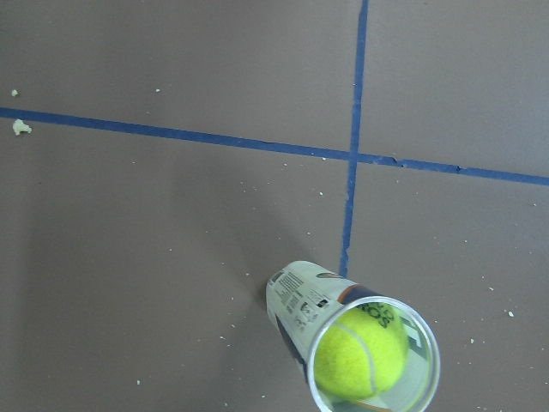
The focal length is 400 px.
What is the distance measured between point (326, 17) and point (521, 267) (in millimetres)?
360

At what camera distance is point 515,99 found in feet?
1.521

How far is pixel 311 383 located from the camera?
229mm

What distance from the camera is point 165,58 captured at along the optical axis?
1.330 ft

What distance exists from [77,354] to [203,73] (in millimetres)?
307

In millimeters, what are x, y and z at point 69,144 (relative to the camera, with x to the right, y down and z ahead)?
(-201, -62, 391)

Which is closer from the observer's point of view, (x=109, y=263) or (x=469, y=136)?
(x=109, y=263)

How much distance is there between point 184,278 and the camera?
1.329 feet

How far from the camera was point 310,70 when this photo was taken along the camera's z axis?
42.7 centimetres

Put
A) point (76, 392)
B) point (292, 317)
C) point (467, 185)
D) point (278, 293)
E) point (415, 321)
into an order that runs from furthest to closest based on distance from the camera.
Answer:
point (467, 185), point (76, 392), point (278, 293), point (292, 317), point (415, 321)

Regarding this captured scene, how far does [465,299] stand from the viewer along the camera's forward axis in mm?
451

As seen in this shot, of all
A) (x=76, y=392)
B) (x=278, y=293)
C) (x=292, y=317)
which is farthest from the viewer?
(x=76, y=392)

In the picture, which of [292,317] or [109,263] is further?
[109,263]

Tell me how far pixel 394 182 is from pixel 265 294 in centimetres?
18.6

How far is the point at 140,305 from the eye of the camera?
0.398 meters

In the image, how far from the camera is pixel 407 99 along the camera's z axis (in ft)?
1.456

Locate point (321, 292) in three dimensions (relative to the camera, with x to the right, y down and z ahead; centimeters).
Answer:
(3.1, 5.6, 26.7)

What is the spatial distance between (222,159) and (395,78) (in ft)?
0.695

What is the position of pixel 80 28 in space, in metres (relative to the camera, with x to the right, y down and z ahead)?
(-0.193, -0.178, 0.393)

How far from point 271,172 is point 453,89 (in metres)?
0.230

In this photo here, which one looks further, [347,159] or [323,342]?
[347,159]

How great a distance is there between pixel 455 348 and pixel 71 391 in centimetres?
40.7

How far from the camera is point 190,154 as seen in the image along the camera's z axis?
40.8 cm
